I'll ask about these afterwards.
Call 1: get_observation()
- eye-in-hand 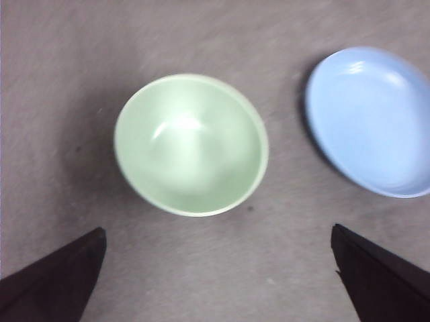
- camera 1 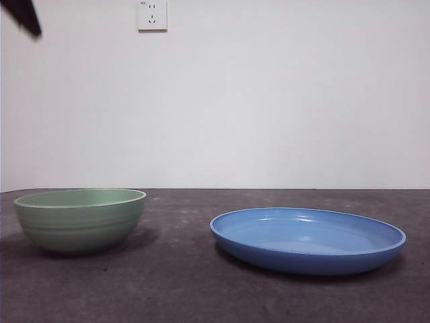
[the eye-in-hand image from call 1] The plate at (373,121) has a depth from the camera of 394 mm.
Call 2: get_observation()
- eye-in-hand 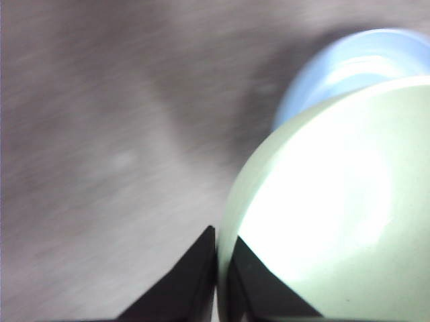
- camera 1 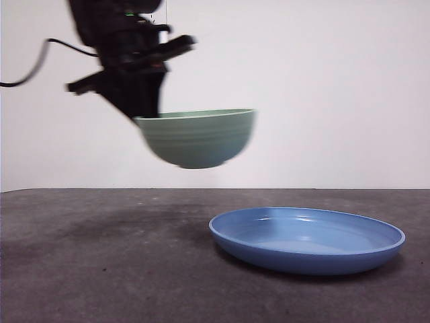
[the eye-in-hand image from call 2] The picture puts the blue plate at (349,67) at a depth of 266 mm.
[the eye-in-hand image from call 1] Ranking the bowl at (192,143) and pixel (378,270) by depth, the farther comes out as the bowl at (192,143).
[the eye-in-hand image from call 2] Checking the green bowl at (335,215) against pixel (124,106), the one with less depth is the green bowl at (335,215).
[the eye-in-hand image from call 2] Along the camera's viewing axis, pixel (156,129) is 239 mm out.
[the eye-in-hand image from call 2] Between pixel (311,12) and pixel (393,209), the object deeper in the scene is pixel (311,12).
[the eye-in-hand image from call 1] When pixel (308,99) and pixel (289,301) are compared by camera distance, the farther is pixel (308,99).
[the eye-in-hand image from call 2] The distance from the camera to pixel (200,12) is 243 mm.
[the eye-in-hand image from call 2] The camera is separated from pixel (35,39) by 217 mm.
